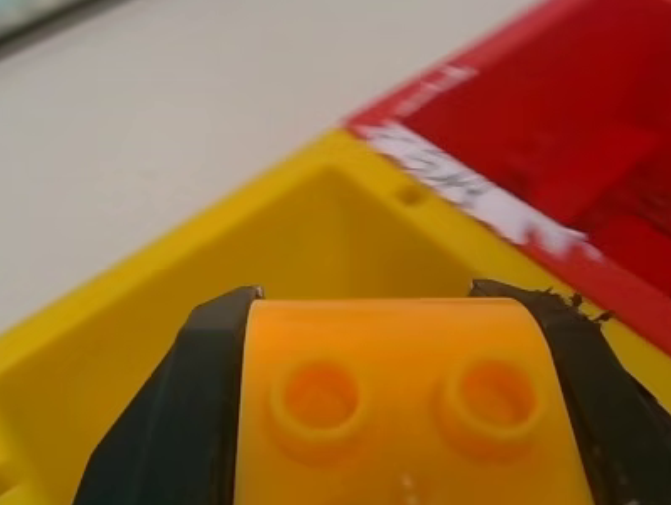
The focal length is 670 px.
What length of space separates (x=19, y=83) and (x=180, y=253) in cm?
26.4

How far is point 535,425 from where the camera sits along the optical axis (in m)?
0.067

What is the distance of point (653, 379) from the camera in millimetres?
124

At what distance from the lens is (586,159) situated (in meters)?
0.227

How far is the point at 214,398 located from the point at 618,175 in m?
0.188

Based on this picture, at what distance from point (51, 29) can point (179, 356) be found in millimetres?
385

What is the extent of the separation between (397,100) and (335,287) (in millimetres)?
57

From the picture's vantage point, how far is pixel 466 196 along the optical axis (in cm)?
15.7

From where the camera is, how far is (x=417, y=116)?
185 millimetres

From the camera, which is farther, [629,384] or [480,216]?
[480,216]

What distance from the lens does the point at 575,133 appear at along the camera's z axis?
232 mm

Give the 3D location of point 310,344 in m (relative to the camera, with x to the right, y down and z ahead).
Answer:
(-0.003, 0.010, 0.074)

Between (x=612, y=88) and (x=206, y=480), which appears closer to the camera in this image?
(x=206, y=480)

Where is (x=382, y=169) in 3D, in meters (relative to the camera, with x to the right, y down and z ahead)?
(0.012, -0.021, 0.167)

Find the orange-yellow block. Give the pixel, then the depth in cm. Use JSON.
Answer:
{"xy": [399, 482], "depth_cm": 6.5}

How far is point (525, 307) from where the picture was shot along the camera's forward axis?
0.087 metres

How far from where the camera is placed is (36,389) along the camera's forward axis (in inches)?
5.79

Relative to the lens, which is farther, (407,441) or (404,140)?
(404,140)
